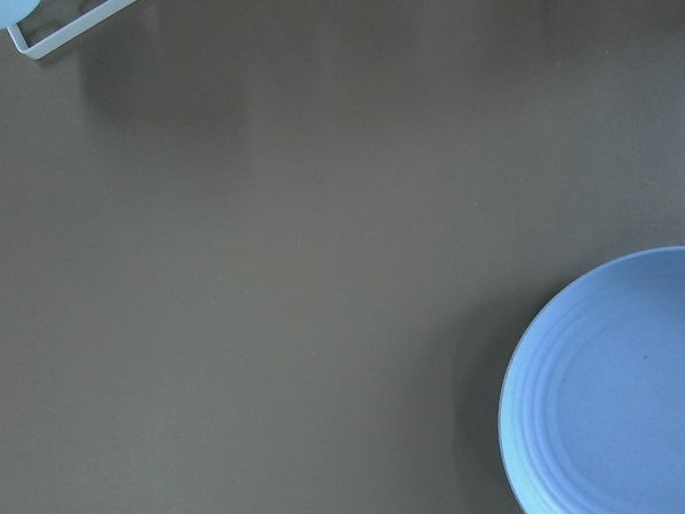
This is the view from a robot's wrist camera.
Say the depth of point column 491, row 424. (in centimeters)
36.7 cm

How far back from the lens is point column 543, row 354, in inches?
13.8 in

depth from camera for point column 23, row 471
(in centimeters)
39.5 cm

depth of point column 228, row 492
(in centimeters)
38.3 cm

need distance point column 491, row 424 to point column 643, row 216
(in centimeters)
17.3 cm

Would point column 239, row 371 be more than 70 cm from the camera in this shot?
No

